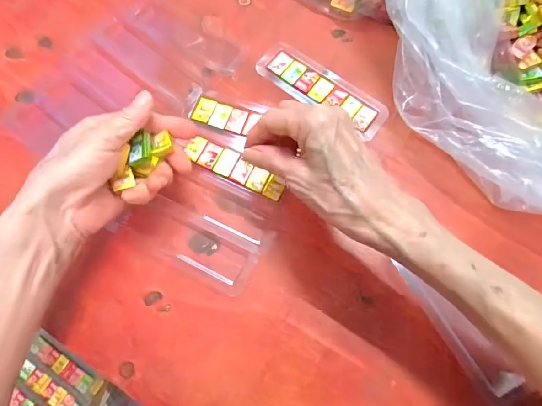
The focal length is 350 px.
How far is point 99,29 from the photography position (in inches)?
14.57

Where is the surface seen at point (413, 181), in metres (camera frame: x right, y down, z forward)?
(0.135, -0.021, 0.334)

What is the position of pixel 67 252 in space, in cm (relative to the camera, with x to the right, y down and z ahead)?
(-13.5, 3.3, 23.6)

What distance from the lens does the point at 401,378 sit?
0.281m

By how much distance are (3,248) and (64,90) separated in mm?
207

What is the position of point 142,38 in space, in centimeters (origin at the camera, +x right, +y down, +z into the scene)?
(-13.5, -17.4, 36.8)

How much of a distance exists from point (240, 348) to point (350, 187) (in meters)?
0.161

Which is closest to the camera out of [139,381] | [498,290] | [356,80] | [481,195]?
[498,290]

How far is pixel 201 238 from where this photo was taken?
31.6 cm

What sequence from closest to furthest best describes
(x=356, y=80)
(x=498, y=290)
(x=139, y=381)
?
(x=498, y=290) < (x=139, y=381) < (x=356, y=80)

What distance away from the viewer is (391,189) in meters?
0.217

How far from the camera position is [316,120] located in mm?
216

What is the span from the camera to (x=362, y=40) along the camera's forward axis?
15.03 inches

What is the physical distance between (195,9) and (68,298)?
32.0 centimetres

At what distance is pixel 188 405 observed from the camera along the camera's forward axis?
0.270 meters

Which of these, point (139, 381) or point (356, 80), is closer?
point (139, 381)

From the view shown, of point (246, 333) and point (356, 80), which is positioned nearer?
point (246, 333)

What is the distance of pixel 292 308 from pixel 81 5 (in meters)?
0.389

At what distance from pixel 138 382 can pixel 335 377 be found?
0.500 feet

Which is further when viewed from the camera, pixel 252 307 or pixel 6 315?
pixel 252 307

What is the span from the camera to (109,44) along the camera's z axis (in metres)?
0.362

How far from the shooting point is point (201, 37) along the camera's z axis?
0.373 m

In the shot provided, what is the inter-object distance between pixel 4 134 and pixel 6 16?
0.143 meters
